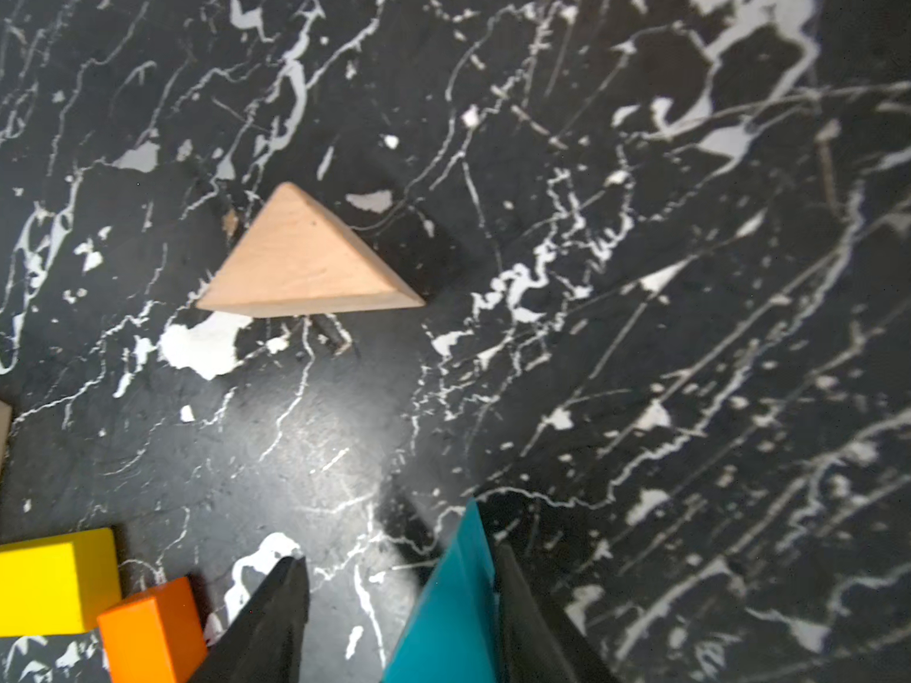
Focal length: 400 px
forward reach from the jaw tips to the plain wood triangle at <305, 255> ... 0.033 m.
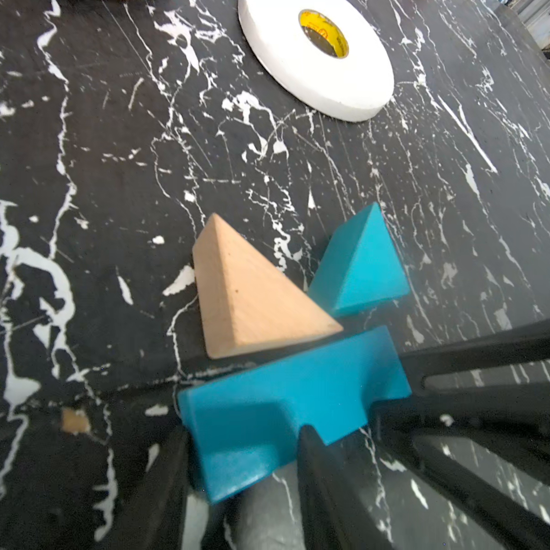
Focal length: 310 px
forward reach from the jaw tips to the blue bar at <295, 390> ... 0.006 m.
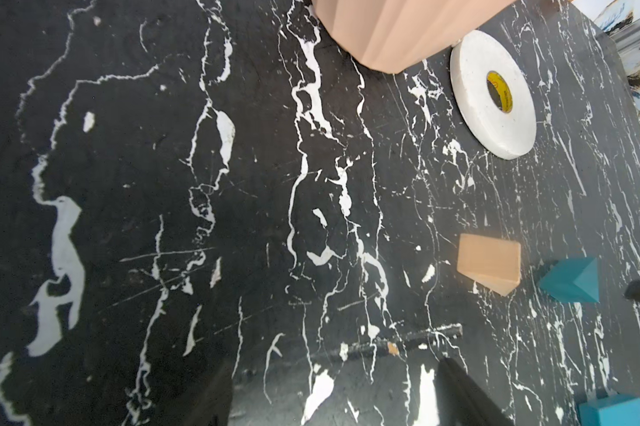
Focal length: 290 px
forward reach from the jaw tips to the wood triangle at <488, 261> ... 0.107 m.
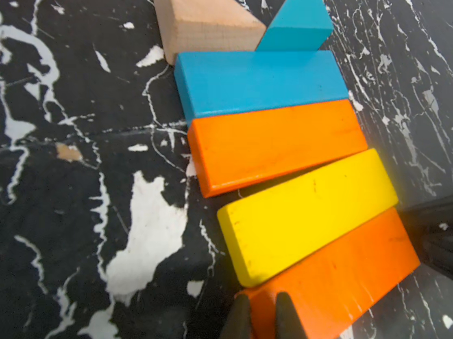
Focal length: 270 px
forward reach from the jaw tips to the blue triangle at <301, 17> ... 0.083 m.
